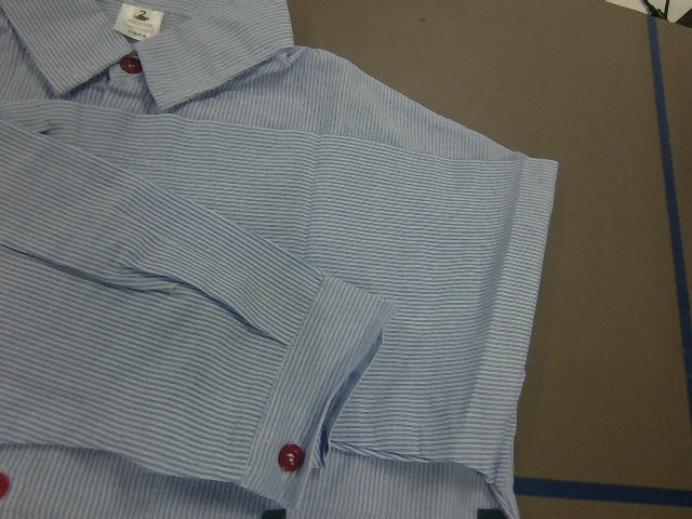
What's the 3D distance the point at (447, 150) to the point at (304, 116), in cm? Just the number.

10.2

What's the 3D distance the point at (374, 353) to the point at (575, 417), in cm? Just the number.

13.9

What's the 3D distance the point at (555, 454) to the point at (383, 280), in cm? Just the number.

14.8

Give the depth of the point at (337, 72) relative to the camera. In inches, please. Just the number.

13.6

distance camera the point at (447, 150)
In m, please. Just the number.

0.352

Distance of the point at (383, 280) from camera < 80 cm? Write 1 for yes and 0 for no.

1

